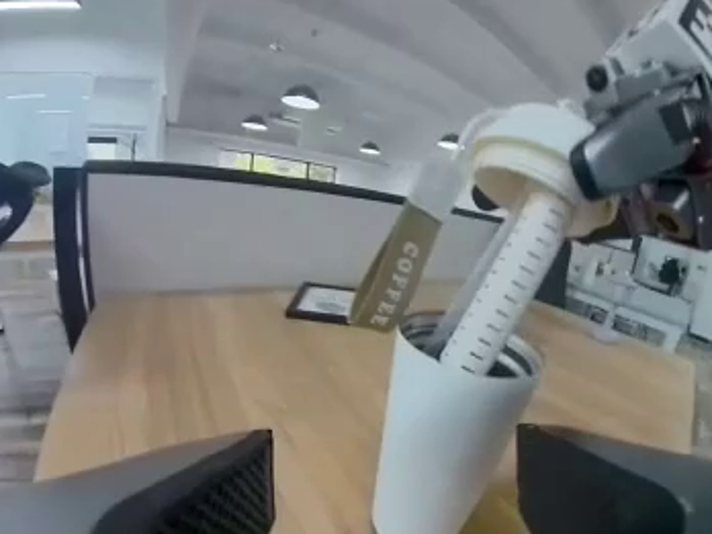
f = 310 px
What's the camera depth reading for the long white ribbed tube? No need to be exact. The long white ribbed tube sits about 13 centimetres away.
Check whether the long white ribbed tube measures more than 4 centimetres from side to side. no
How long is the long white ribbed tube? No need to be exact. It's 9 centimetres long.
